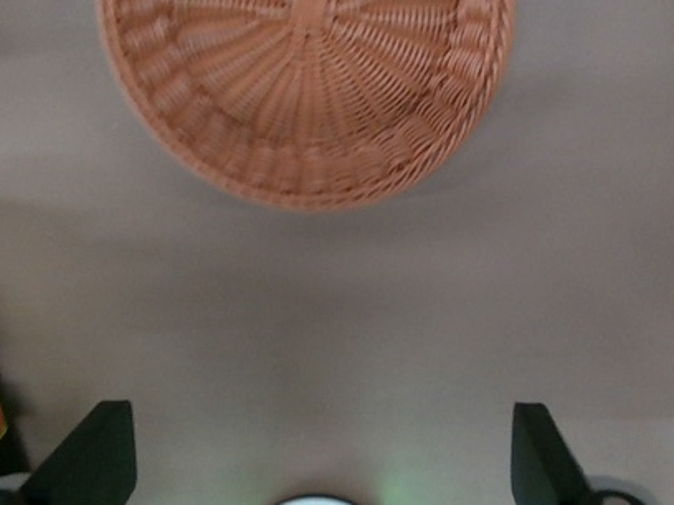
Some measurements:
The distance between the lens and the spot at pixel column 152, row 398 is 67.0cm.
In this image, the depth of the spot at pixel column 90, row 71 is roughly 52.7cm.
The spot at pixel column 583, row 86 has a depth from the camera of 49.7cm.
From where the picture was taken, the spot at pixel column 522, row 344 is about 60.8cm away.
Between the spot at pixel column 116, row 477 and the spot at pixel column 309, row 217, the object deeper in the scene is the spot at pixel column 309, row 217.
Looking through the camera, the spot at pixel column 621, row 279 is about 57.0cm away.
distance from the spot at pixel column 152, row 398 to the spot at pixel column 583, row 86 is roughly 50.6cm
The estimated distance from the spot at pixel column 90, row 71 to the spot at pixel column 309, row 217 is 21.7cm.
